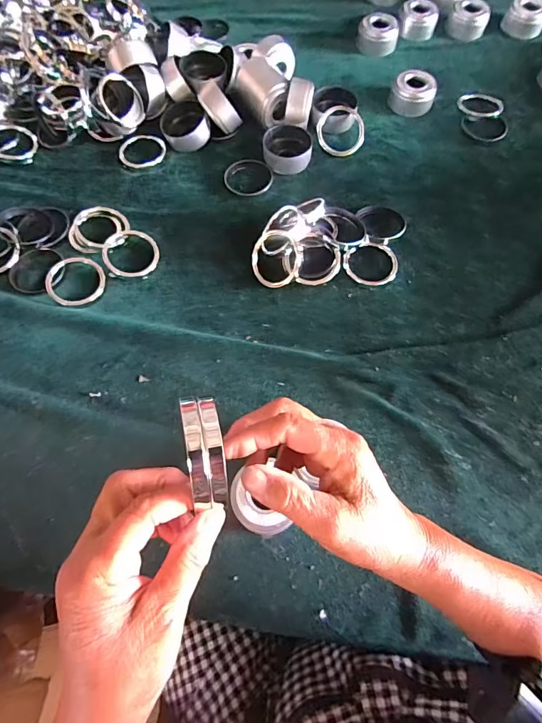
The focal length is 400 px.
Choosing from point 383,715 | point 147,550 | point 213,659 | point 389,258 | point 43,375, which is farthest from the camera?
point 389,258

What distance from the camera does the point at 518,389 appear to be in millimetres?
446

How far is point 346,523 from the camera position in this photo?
0.222 metres

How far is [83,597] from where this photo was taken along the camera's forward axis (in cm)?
18.9

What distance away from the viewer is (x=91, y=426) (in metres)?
0.428

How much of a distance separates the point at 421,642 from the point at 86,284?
519mm

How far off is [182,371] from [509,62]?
28.71 inches

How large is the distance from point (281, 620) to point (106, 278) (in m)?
0.425

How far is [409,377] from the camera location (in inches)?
17.70

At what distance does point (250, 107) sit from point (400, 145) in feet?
0.751

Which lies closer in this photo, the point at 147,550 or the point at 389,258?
the point at 147,550

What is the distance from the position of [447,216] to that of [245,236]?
0.279 meters

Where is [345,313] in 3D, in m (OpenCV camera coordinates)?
(0.090, -0.057, 0.487)

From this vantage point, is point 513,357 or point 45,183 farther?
point 45,183

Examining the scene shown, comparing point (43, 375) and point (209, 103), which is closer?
point (43, 375)

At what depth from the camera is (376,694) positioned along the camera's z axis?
0.326 metres

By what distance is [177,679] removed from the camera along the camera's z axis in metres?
0.419

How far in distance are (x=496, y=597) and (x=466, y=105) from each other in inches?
26.61

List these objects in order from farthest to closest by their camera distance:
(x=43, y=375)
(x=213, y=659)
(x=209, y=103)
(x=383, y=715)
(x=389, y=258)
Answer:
(x=209, y=103) → (x=389, y=258) → (x=43, y=375) → (x=213, y=659) → (x=383, y=715)

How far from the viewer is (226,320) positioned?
1.597 feet

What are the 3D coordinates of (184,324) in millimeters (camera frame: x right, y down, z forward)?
(-104, -44, 483)

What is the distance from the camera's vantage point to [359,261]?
512 mm

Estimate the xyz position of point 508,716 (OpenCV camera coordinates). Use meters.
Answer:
(0.131, 0.196, 0.220)
